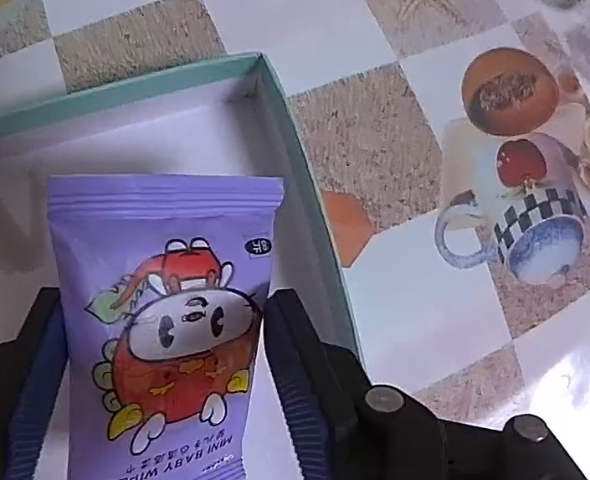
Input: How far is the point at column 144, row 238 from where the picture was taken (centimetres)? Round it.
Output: 11 cm.
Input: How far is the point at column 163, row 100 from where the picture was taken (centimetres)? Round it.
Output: 17 cm.
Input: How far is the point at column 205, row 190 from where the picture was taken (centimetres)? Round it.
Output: 12 cm.
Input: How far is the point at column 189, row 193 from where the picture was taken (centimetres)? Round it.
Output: 12 cm.
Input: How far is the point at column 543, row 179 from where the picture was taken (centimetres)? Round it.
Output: 20 cm.
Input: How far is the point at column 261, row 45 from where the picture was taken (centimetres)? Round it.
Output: 20 cm.
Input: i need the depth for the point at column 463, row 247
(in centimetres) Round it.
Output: 20 cm.
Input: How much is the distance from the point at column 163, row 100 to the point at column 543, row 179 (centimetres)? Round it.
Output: 16 cm.
